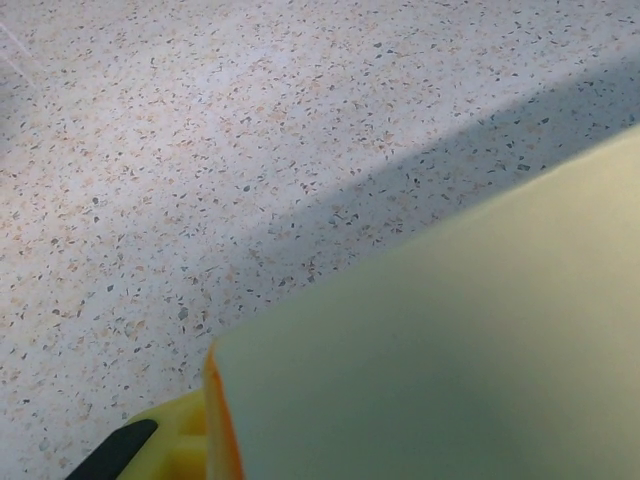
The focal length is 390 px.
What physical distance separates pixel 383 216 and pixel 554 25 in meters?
0.141

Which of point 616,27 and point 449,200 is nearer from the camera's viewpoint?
point 449,200

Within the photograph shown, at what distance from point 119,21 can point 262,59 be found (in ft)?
0.409

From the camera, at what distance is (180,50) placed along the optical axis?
241 mm

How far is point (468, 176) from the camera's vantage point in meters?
0.165

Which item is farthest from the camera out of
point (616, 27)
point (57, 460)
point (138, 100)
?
point (138, 100)

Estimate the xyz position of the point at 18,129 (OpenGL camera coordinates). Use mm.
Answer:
(-182, 66, -232)

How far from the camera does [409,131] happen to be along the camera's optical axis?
0.182 metres

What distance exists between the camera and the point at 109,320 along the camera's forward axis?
16.3 cm

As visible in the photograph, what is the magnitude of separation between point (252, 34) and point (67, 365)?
0.203 m

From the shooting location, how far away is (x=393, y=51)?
20.8 centimetres

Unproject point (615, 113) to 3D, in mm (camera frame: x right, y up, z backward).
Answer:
(129, 55, -168)

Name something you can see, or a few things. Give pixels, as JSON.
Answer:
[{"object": "box", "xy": [450, 341]}]

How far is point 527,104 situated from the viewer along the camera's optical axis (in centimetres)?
17.8

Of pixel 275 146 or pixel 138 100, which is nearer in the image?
pixel 275 146

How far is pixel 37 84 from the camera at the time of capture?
0.819 ft

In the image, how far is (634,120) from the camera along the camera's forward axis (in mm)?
165

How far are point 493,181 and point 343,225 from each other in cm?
6.6
